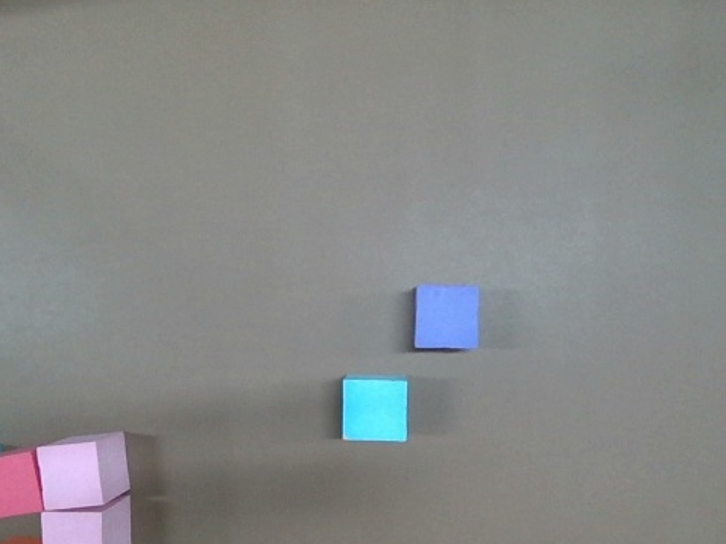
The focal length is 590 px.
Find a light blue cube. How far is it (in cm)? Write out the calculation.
Position in the image: (375, 400)
Edge pixels: (344, 408), (407, 408)
Apparent size = 407 - 344 = 63 px
True size ≈ 6.1 cm
Distance from the camera = focal length · true size / apparent size = 590 · 6.1 / 63 = 57.1 cm
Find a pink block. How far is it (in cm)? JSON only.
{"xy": [85, 540], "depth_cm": 56.6}
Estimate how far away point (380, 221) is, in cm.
60.8
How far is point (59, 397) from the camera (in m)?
0.623
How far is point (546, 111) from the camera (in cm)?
59.9
